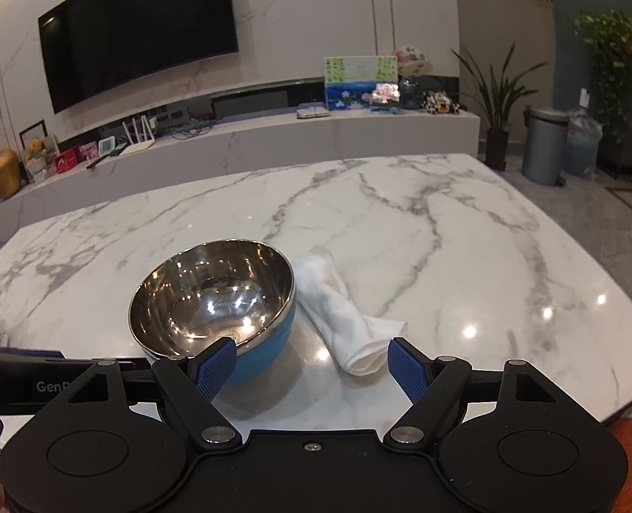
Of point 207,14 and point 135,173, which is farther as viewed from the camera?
point 135,173

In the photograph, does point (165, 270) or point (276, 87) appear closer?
point (165, 270)

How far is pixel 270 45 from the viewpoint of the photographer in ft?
4.421

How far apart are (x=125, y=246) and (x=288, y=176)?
0.984ft

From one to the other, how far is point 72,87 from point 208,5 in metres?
0.885

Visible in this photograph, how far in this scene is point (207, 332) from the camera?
0.797 feet

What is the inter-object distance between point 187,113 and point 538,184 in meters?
1.915

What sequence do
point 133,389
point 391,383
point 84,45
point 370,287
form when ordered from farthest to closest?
point 84,45
point 370,287
point 391,383
point 133,389

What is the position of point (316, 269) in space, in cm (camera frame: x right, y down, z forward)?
(0.1, 1.2, 28.4)

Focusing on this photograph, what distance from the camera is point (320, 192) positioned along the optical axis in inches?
19.45

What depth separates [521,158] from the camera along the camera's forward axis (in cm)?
161.4

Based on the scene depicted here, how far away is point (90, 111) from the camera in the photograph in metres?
1.395

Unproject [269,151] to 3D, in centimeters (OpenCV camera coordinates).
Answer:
(-21.6, -48.7, 143.4)

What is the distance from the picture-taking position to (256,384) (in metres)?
0.229

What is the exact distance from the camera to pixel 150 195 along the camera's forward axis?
1.895ft

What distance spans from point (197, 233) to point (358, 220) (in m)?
0.220

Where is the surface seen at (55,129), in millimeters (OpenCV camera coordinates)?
(-1625, -811, 1400)

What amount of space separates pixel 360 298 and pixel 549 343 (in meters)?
0.185

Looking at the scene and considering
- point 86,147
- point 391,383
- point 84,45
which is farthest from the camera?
point 86,147

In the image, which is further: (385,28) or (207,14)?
(385,28)

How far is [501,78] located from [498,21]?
440mm

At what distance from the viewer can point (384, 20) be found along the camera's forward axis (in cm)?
129.5

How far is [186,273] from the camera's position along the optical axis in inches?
10.04
